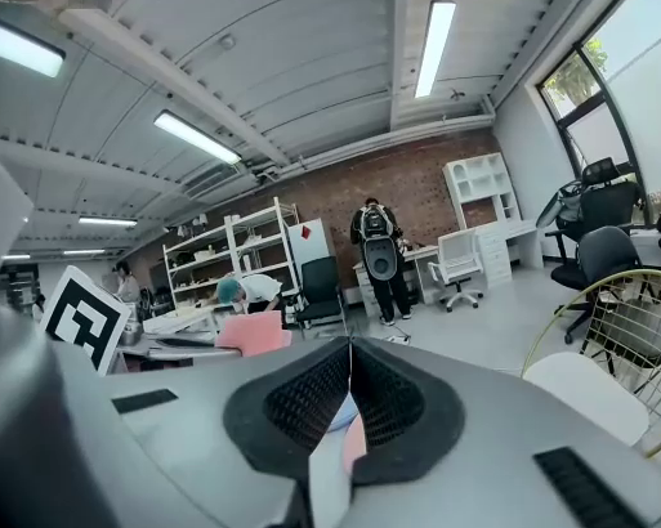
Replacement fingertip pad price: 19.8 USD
**Range to point (286, 187) in feet? Return JSON.**
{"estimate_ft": 11}

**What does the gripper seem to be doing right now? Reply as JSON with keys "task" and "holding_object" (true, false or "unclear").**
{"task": "unclear, gripper is held up facing the room", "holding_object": "unclear"}

**As seen in the photo, which lies farther from the camera: point (456, 162) or the spot at (254, 332)? Return JSON.**
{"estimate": "point (456, 162)"}

**does point (303, 285) exceed 12 ft in distance from the camera
Return JSON.**
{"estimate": false}

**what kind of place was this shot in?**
an indoor office or workshop space

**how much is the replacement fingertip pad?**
The replacement fingertip pad costs 19.8 USD.

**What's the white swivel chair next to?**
The white swivel chair is next to a white desk with drawers, by the brown wall.

